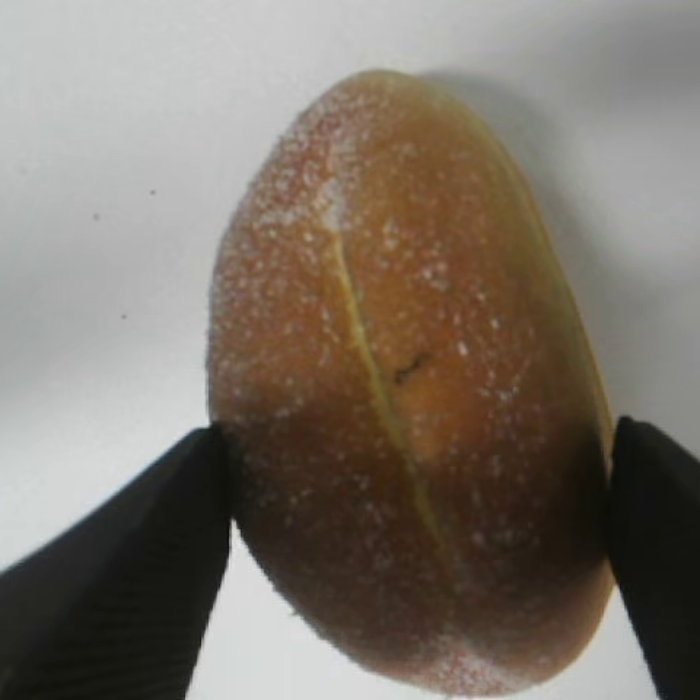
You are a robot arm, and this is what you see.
What's the move from fingertips to the bread at (394, 378), per gripper axis (centimeters)? Roughly is fine. Say it as you would aloud. left: zero centimetres / up: two centimetres / back: one centimetre
